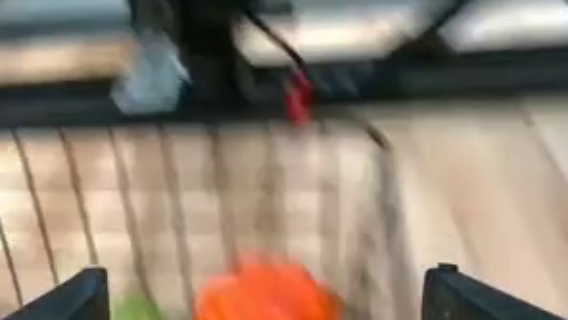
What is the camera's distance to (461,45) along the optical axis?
0.613 m

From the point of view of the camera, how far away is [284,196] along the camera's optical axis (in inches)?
18.27

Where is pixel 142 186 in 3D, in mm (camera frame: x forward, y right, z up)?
(479, -111, -21)

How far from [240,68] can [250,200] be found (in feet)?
0.467

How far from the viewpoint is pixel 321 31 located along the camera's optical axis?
2.146 feet

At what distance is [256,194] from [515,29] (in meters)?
0.336

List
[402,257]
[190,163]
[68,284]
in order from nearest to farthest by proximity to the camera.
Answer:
[68,284]
[402,257]
[190,163]

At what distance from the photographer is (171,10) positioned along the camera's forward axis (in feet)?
1.608

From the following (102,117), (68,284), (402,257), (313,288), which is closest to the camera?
(68,284)

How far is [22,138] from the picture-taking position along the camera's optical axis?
1.775 ft

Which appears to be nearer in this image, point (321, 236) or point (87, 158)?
point (321, 236)

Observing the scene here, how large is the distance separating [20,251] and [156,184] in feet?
0.374

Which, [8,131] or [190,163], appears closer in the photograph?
[190,163]

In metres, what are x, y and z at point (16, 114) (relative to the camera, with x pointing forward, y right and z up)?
(0.560, -0.251, 0.043)

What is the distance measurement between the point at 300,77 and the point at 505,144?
17.9cm

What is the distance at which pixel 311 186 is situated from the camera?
471mm

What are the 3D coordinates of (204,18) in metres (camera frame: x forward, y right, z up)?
(0.483, -0.063, 0.110)

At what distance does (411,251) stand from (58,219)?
0.256 metres

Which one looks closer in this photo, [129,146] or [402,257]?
[402,257]

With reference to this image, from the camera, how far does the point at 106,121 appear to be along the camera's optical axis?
1.791ft

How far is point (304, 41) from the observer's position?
0.638m

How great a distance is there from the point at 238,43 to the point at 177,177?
0.130 metres

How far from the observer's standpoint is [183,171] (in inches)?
19.41
